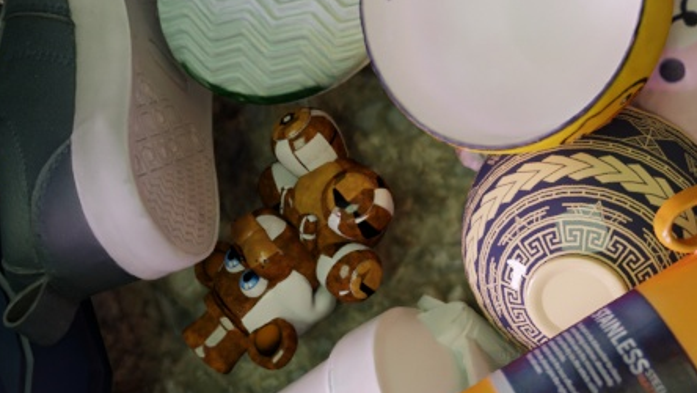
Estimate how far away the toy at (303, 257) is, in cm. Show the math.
Endpoints: (339, 123), (204, 363)
True size ≈ 12.0 cm
Size in pixels = √((339 − 204)² + (363 − 123)²) = 275 px
Focal length ≈ 1440 px
Distance = focal length × true size / size in pixels = 1440 × 12.0 / 275 = 62.8 cm
